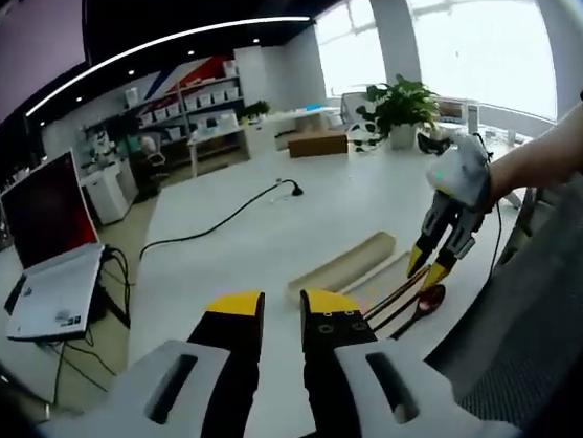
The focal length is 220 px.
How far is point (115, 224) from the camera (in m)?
2.832
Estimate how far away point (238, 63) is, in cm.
528.1
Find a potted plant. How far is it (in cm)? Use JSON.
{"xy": [404, 108], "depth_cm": 88.9}
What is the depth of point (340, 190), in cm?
72.1
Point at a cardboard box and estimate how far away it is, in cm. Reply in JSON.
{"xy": [317, 144], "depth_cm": 108.8}
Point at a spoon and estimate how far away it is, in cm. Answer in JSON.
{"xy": [431, 297], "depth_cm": 27.3}
